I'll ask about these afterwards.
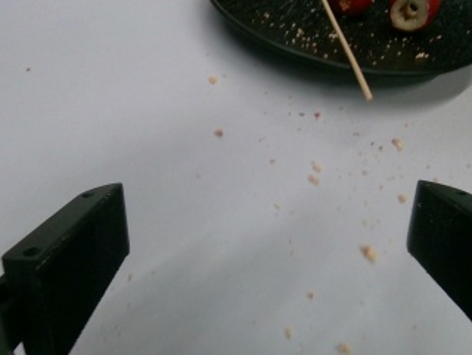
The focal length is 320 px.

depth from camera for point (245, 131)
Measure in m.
roughly 0.172 metres
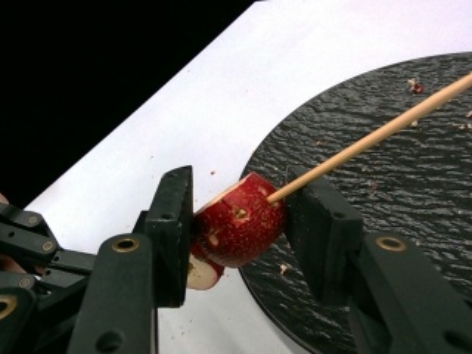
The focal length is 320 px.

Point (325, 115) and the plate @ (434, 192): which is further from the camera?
point (325, 115)
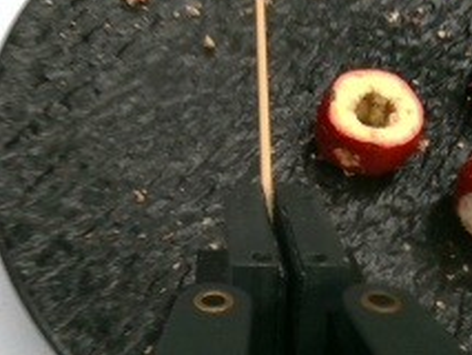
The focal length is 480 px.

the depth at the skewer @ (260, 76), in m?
roughly 0.154 metres
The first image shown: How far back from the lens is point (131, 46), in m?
roughly 0.207 metres
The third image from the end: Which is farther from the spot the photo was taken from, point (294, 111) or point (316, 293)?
point (294, 111)
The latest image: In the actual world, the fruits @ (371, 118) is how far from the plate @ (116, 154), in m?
roughly 0.073 metres
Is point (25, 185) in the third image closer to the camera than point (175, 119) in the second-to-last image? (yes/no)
yes
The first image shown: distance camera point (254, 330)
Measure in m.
roughly 0.116 metres
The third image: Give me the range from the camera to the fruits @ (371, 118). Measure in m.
roughly 0.141 metres
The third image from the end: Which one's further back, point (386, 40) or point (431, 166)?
point (386, 40)
